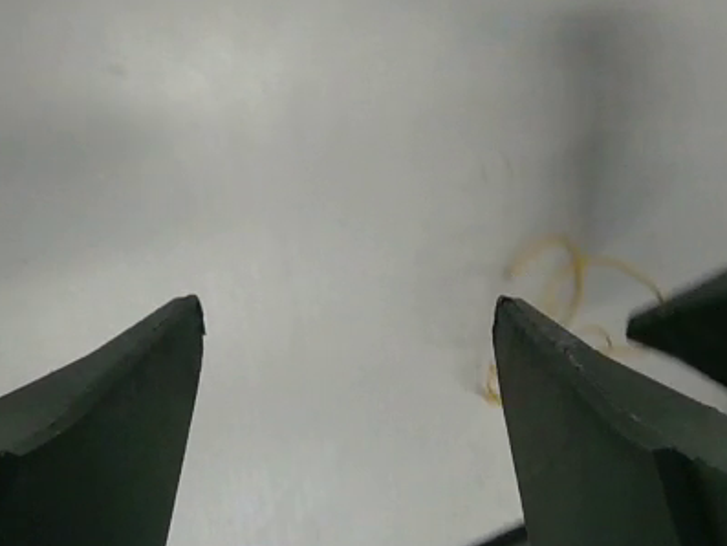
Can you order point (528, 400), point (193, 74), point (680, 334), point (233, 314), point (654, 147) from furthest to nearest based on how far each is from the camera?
1. point (654, 147)
2. point (680, 334)
3. point (233, 314)
4. point (193, 74)
5. point (528, 400)

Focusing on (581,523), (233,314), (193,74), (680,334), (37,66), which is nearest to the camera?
(581,523)

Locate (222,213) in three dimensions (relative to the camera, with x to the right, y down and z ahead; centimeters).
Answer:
(-6.2, -2.6, 31.0)

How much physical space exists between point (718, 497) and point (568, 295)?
0.37m

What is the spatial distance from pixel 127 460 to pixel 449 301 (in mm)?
291

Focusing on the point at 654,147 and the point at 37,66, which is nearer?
the point at 37,66

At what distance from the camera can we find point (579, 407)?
0.317 feet

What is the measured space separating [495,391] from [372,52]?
0.671ft

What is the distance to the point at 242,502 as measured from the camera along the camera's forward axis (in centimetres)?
36.1

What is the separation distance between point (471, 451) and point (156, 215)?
231mm

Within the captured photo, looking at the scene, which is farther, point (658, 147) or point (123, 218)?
point (658, 147)

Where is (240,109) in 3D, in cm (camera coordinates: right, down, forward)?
(-5.3, -6.9, 29.9)

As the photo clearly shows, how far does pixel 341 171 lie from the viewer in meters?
0.33

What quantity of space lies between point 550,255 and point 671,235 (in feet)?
0.30

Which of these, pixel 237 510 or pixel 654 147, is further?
pixel 654 147

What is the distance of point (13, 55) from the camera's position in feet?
0.83

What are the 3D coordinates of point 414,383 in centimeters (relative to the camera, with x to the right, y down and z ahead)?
(2.6, 5.8, 38.7)

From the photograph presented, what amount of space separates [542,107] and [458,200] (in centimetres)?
6.8

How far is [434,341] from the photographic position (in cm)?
38.5

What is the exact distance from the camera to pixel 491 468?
43.5 cm

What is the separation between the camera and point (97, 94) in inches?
10.66

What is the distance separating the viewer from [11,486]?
0.227ft

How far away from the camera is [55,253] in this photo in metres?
0.28
